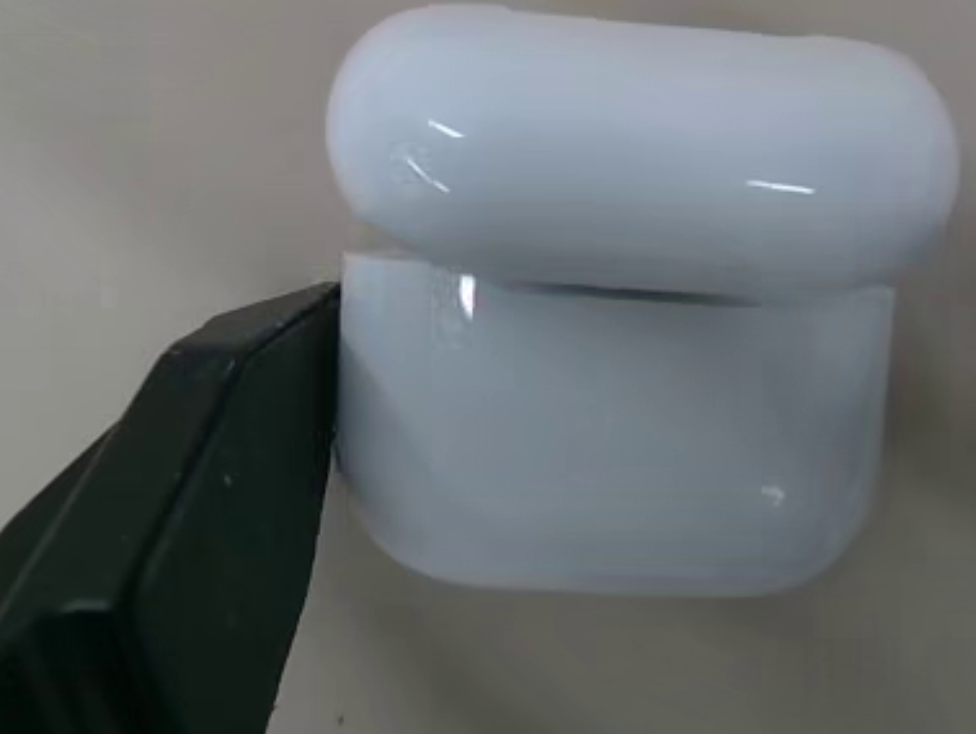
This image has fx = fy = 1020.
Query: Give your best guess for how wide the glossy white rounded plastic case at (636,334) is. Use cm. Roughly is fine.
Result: Close to 5 cm.
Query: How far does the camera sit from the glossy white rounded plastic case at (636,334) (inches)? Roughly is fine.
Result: It's roughly 3 in from the lens.
